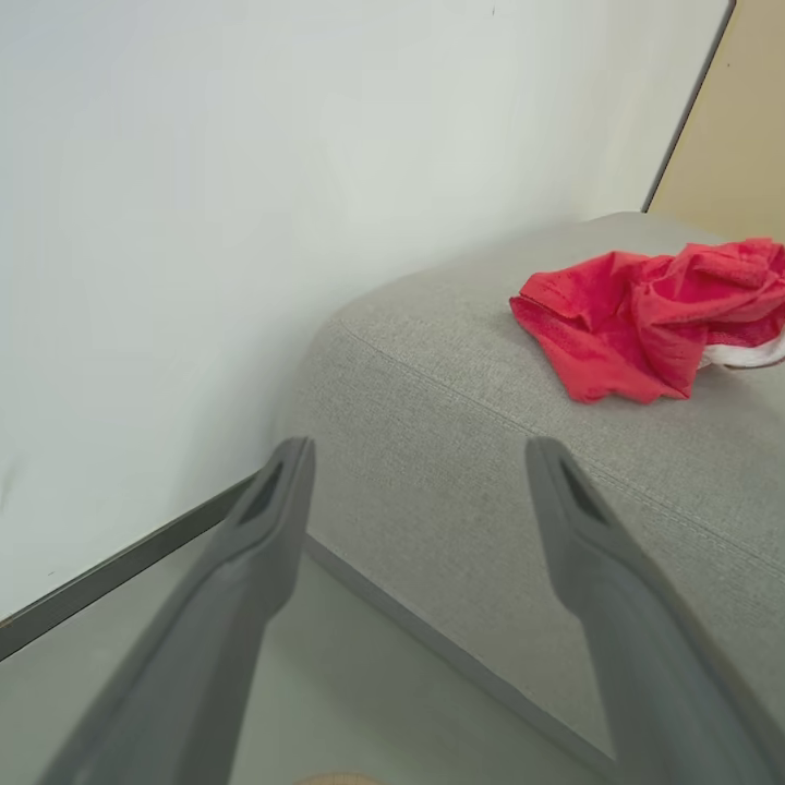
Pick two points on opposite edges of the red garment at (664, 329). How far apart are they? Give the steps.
Actual size ≈ 10.8 cm
Edge pixels: (657, 256), (672, 397)
Size in pixels = √((672 − 657)² + (397 − 256)²) = 142 px
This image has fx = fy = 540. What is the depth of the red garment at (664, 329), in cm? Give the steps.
Distance = focal length × actual size ÷ size in pixels = 540 × 10.8 ÷ 142 = 41.1 cm
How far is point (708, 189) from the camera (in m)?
1.578
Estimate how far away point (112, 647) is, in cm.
49.6
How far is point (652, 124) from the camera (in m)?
1.356
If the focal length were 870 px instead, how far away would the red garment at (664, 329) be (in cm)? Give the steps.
Distance = focal length × actual size ÷ size in pixels = 870 × 10.8 ÷ 142 = 66.2 cm
